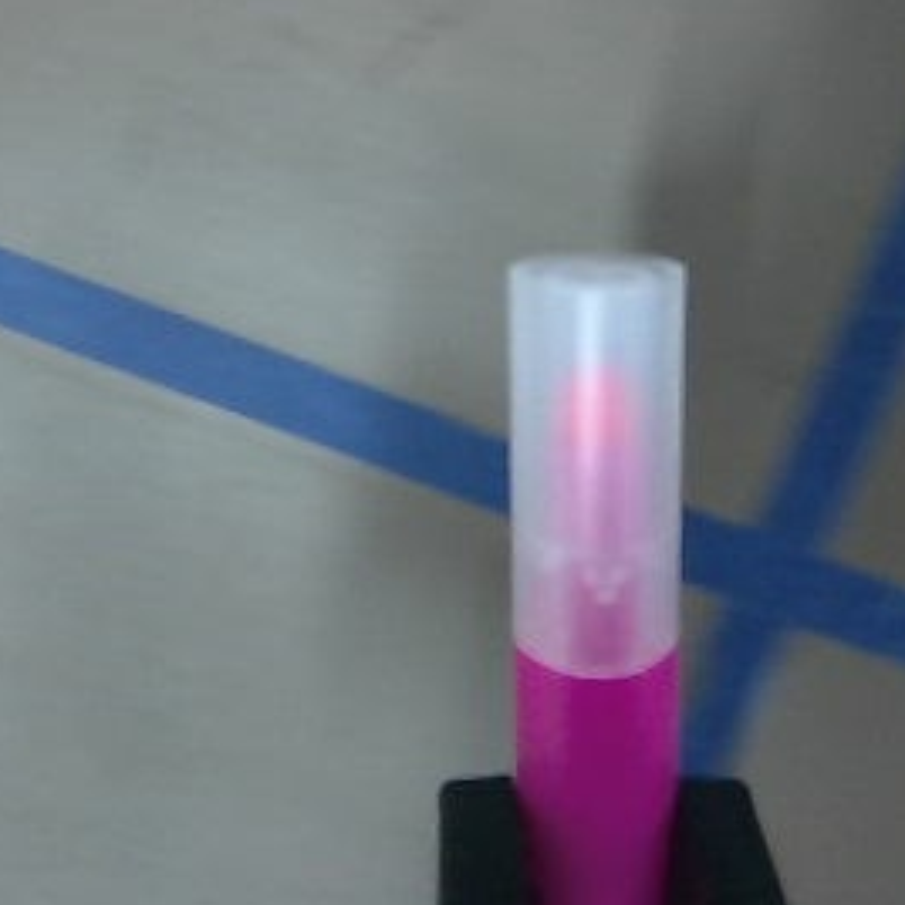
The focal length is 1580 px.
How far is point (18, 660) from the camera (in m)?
0.22
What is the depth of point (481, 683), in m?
0.22
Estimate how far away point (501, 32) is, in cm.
20.2
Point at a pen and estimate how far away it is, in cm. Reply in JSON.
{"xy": [592, 319], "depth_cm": 14.2}
